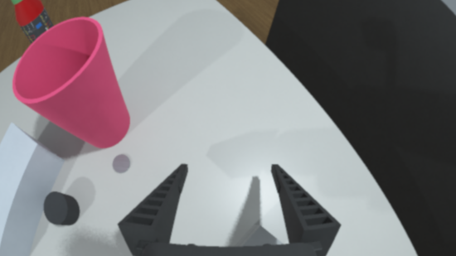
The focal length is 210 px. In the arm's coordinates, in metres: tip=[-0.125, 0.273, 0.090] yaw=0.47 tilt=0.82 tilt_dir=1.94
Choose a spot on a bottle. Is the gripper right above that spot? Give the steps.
Bottle: pixel (30, 13)
Going straight down, the gripper lands at: (226, 175)
Offset right in the image ≈ -0.273 m
Offset up in the image ≈ 0.161 m
Image right, in the arm's axes = (cos(yaw), sin(yaw)) = (cos(0.47), sin(0.47)) = (0.892, 0.453)
Image up, in the arm's axes = (-sin(yaw), cos(yaw)) = (-0.453, 0.892)
Move = offset right · image right + offset up · image up = -0.273 · (0.892, 0.453) + 0.161 · (-0.453, 0.892) = (-0.316, 0.020) m
Target = tip + move = (-0.125, 0.273) + (-0.316, 0.020) = (-0.441, 0.293) m
Distance to move = √((-0.316)² + 0.020²) = 0.317 m
Lined up (within 0.02 m)? 0.317 ≥ 0.02, so no
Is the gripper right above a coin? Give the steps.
Coin: pixel (121, 163)
Going straight down, the gripper lands at: (226, 175)
Offset right in the image ≈ -0.101 m
Offset up in the image ≈ 0.003 m
Image right, in the arm's axes = (cos(yaw), sin(yaw)) = (cos(0.47), sin(0.47)) = (0.892, 0.453)
Image up, in the arm's axes = (-sin(yaw), cos(yaw)) = (-0.453, 0.892)
Move = offset right · image right + offset up · image up = -0.101 · (0.892, 0.453) + 0.003 · (-0.453, 0.892) = (-0.091, -0.043) m
Target = tip + move = (-0.125, 0.273) + (-0.091, -0.043) = (-0.216, 0.230) m
Distance to move = √((-0.091)² + (-0.043)²) = 0.101 m
Lined up (within 0.02 m)? 0.101 ≥ 0.02, so no
